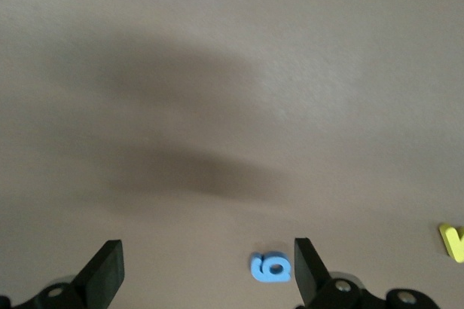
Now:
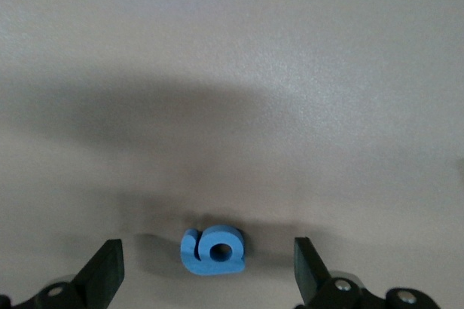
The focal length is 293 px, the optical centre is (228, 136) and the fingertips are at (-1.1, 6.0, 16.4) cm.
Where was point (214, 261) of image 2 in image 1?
[271, 273]
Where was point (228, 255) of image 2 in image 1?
[280, 271]
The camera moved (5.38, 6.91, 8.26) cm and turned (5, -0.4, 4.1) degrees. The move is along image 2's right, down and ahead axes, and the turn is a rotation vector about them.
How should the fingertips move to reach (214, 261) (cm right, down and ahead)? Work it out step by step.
In image 1: (271, 273)
Lens distortion: small
Corrected for the turn = (271, 273) rotated by (-5, 0.4, -4.1) degrees = (286, 302)
Shift in x = 286 - 214 = 72 px
Pixels from centre = 286 - 228 = 58 px
Depth = (focal length · move right - pixels from centre · move ahead) / shift = (293 · 5.38 - 58 · 8.26) / 72 = (1576.34 - 479.08) / 72 = 1097.26 / 72 = 15.2 cm
Right of the camera = (x - centre x) · depth / focal length = (214 - 228) · 15.2 / 293 = -0.7 cm
Down from the camera = (y - centre y) · depth / focal length = (261 - 136) · 15.2 / 293 = 6.5 cm
Offset = (right, down, depth) - fingertips = (-0.7, 6.5, 15.2) - (-1.1, 6.0, 16.4) = (0.4, 0.5, -1.2) cm
Is that point where the fingertips would close? yes
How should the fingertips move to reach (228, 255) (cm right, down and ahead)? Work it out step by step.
In image 1: (280, 271)
Lens distortion: small
Corrected for the turn = (280, 271) rotated by (-5, 0.4, -4.1) degrees = (295, 299)
Shift in x = 295 - 228 = 67 px
Pixels from centre = 295 - 228 = 67 px
Depth = (focal length · move right - pixels from centre · move ahead) / shift = (293 · 5.38 - 67 · 8.26) / 67 = (1576.34 - 553.42) / 67 = 1022.92 / 67 = 15.3 cm
Right of the camera = (x - centre x) · depth / focal length = (228 - 228) · 15.3 / 293 = 0.0 cm
Down from the camera = (y - centre y) · depth / focal length = (255 - 136) · 15.3 / 293 = 6.2 cm
Offset = (right, down, depth) - fingertips = (0.0, 6.2, 15.3) - (-1.1, 6.0, 16.4) = (1.1, 0.2, -1.1) cm
Is that point where the fingertips would close? yes
